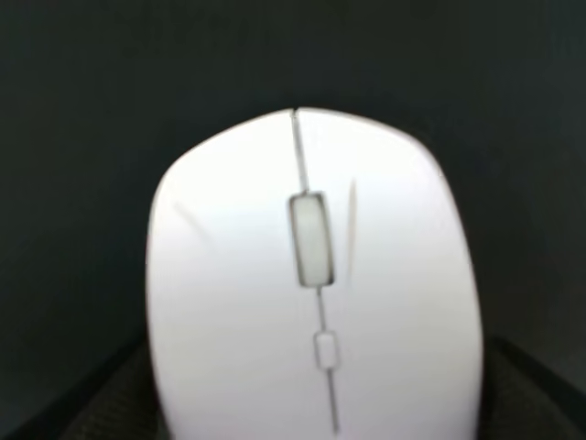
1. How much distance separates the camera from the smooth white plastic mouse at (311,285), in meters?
0.091
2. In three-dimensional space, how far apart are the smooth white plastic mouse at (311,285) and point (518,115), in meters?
0.066
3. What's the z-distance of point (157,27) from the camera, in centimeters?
11.1
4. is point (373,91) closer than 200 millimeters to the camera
Yes.
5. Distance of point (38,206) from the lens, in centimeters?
11.7
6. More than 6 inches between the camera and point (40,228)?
No.
